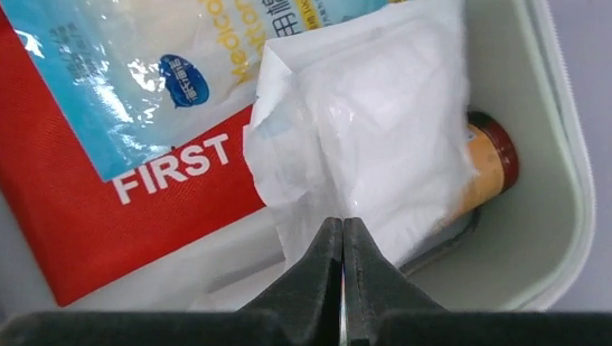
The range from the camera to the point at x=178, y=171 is 21.0 cm.
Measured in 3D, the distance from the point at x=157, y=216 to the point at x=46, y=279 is 4.9 cm.
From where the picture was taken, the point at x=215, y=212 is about 21.8 cm away.
